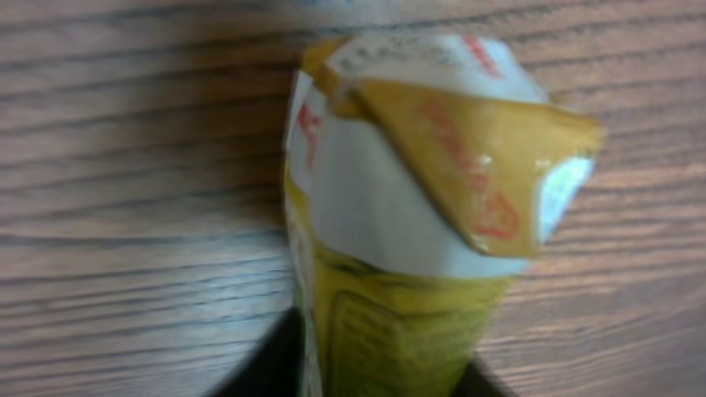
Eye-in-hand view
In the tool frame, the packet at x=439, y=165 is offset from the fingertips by fifteen millimetres right, fifty-one millimetres up and fourteen millimetres back.
